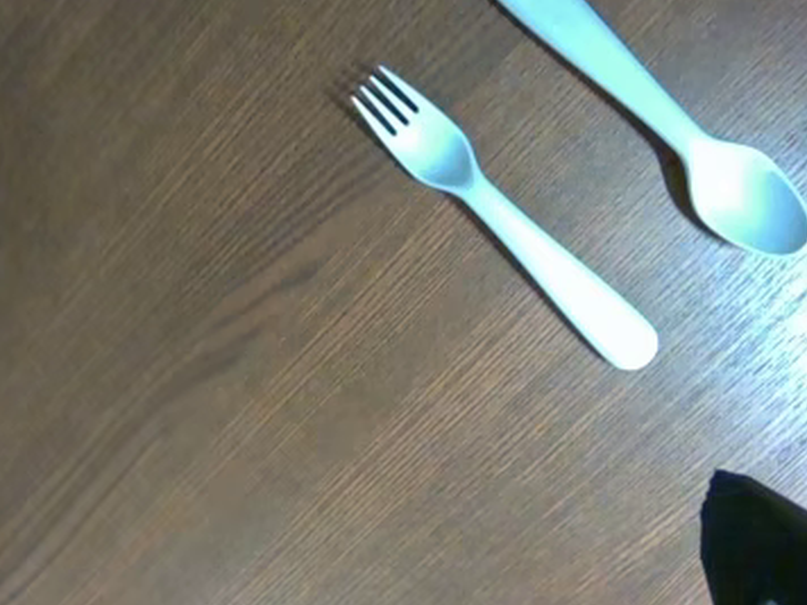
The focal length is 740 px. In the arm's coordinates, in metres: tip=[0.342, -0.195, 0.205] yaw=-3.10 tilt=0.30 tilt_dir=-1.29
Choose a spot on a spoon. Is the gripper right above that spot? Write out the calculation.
Spoon: pixel (749, 202)
Spot straight below the gripper: (352, 263)
Offset right in the picture ≈ 0.153 m
Offset up in the picture ≈ 0.027 m
Picture right, in the arm's axes = (cos(yaw), sin(yaw)) = (cos(-3.10), sin(-3.10)) = (-0.999, -0.042)
Picture up, in the arm's axes = (-sin(yaw), cos(yaw)) = (0.042, -0.999)
Move = offset right × picture right + offset up × picture up = 0.153 × (-0.999, -0.042) + 0.027 × (0.042, -0.999) = (-0.152, -0.033) m
Goal = tip + move = (0.342, -0.195) + (-0.152, -0.033) = (0.190, -0.228) m
Distance to move = √((-0.152)² + (-0.033)²) = 0.156 m
Lined up (within 0.02 m)? 0.156 ≥ 0.02, so no
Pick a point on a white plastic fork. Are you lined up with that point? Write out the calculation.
White plastic fork: pixel (415, 130)
Spot straight below the gripper: (352, 263)
Offset right in the picture ≈ 0.024 m
Offset up in the picture ≈ 0.054 m
Picture right, in the arm's axes = (cos(yaw), sin(yaw)) = (cos(-3.10), sin(-3.10)) = (-0.999, -0.042)
Picture up, in the arm's axes = (-sin(yaw), cos(yaw)) = (0.042, -0.999)
Move = offset right × picture right + offset up × picture up = 0.024 × (-0.999, -0.042) + 0.054 × (0.042, -0.999) = (-0.022, -0.055) m
Goal = tip + move = (0.342, -0.195) + (-0.022, -0.055) = (0.320, -0.250) m
Distance to move = √((-0.022)² + (-0.055)²) = 0.059 m
Lined up (within 0.02 m)? 0.059 ≥ 0.02, so no
